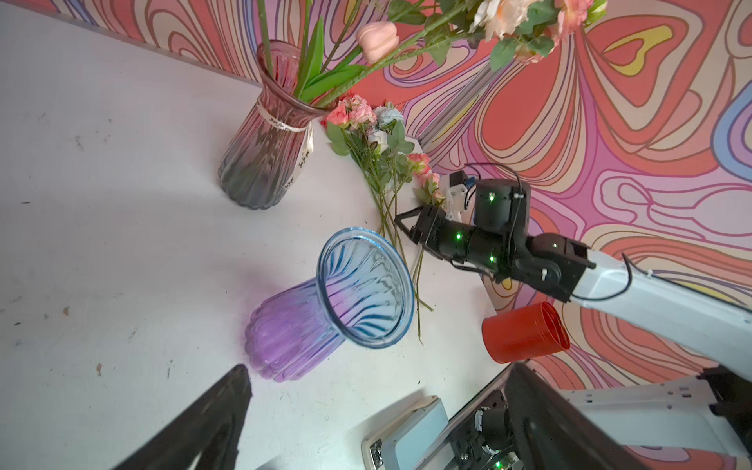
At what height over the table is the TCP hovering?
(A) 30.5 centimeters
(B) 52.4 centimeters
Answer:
(A) 30.5 centimeters
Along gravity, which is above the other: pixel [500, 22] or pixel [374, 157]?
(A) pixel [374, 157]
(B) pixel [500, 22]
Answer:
(B) pixel [500, 22]
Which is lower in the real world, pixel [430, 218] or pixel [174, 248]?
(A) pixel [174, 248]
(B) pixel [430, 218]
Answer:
(A) pixel [174, 248]
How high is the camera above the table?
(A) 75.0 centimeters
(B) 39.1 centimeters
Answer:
(B) 39.1 centimeters
